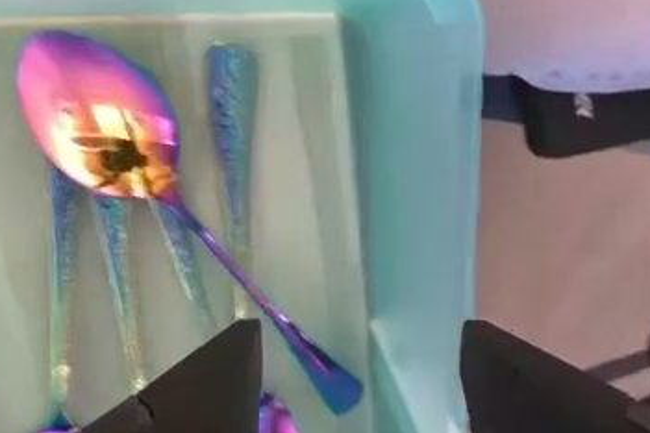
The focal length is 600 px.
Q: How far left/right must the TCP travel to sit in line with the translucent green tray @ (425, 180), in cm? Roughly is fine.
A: Right: 4 centimetres.
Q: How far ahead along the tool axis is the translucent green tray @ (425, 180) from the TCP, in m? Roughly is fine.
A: 0.14 metres.
